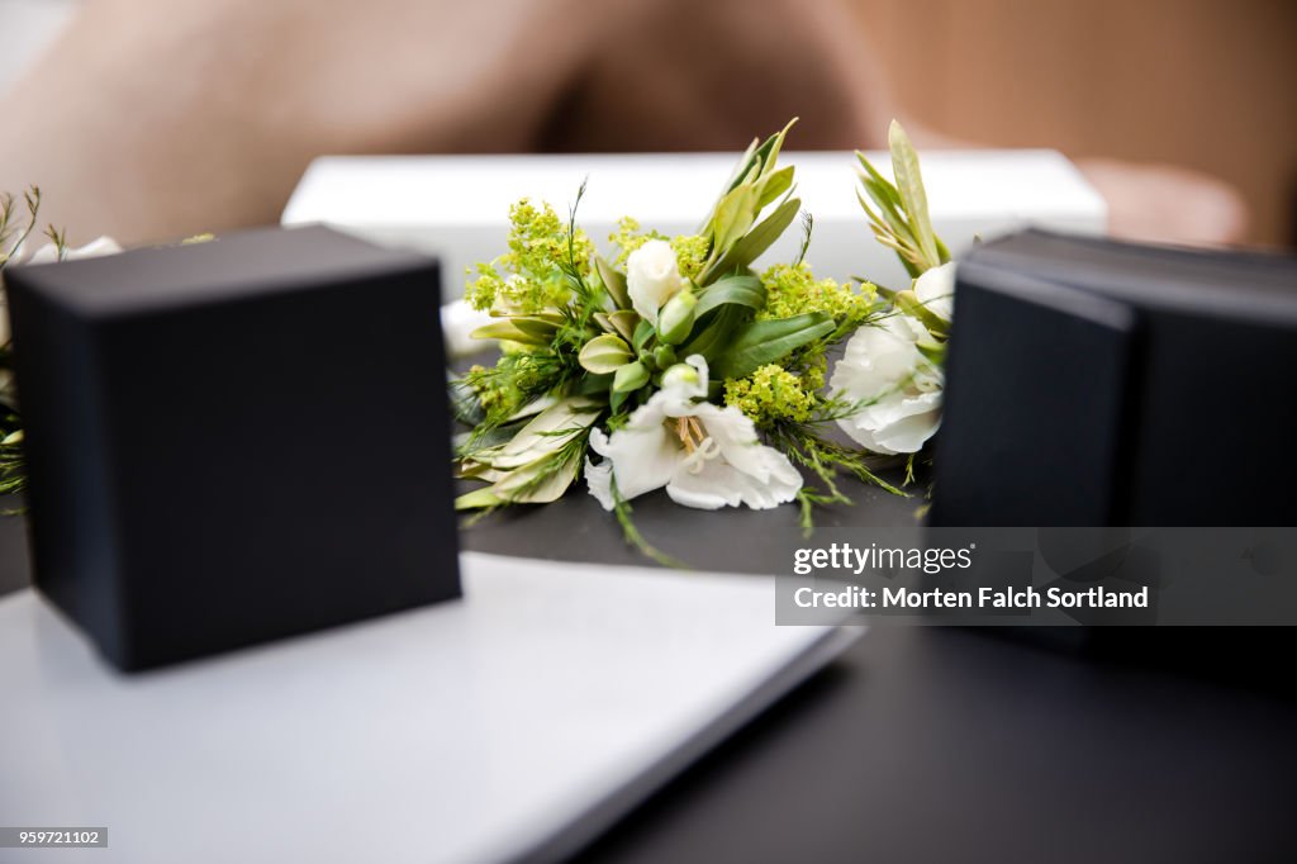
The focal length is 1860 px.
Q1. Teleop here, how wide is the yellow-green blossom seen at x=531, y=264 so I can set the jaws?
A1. Side to side, the width of the yellow-green blossom seen at x=531, y=264 is about 33 millimetres.

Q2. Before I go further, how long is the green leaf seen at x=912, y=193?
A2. The object referred to as the green leaf seen at x=912, y=193 is roughly 41 millimetres long.

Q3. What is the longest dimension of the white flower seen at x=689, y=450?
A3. The longest side of the white flower seen at x=689, y=450 is approximately 54 millimetres.

